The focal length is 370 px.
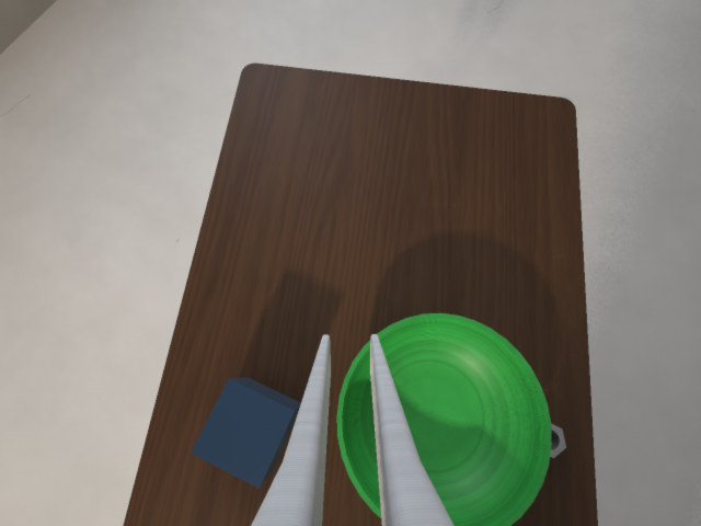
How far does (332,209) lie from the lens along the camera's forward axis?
0.292 m

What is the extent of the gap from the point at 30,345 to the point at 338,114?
0.959ft

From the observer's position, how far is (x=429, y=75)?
1.081 ft

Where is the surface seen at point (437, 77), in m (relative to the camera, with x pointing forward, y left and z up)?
(0.329, -0.078, 0.167)

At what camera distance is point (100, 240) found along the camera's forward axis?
0.283 m

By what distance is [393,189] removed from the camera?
297mm

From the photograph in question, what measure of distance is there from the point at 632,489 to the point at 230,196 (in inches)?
13.72

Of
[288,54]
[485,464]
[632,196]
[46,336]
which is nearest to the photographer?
[485,464]

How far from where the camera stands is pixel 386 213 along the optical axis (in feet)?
0.955

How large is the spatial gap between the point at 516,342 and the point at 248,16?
37.1cm

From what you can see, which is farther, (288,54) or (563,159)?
(288,54)

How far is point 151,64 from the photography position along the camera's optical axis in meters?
0.330

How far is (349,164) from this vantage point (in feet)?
0.994

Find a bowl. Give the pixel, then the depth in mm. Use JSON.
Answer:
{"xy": [454, 418], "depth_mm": 246}

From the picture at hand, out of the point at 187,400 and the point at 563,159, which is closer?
the point at 187,400

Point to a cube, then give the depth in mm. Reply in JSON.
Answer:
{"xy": [246, 430], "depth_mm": 206}

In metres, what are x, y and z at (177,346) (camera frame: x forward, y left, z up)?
(0.261, 0.123, -0.060)

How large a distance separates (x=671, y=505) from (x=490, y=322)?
6.20 inches

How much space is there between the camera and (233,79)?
32.6 cm
